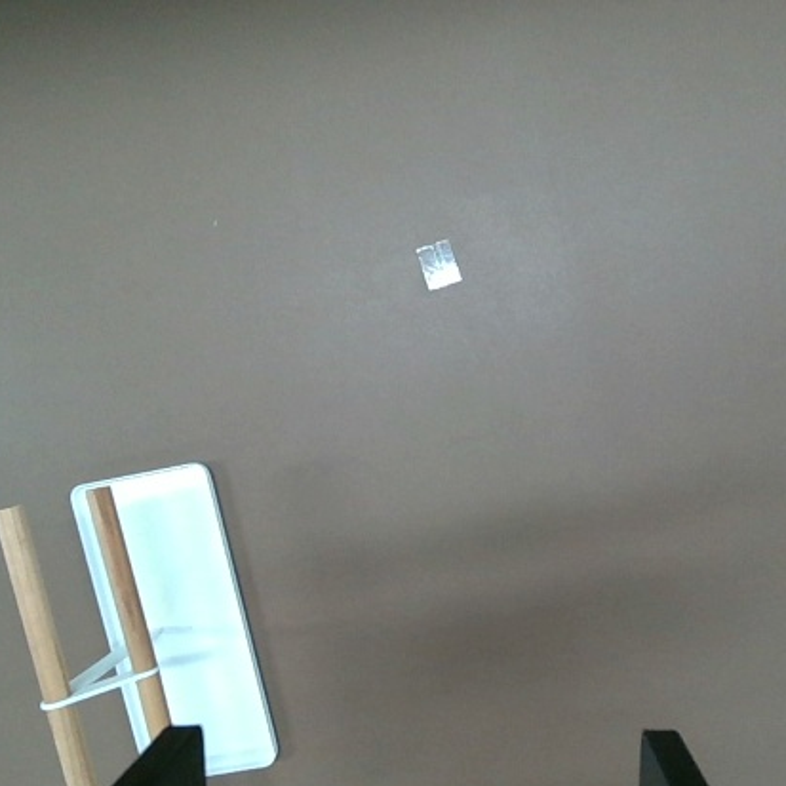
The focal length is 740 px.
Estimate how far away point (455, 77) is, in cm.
49.6
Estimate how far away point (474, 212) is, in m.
0.507
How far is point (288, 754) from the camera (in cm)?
56.3
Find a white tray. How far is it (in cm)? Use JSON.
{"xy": [172, 524], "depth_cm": 54.0}
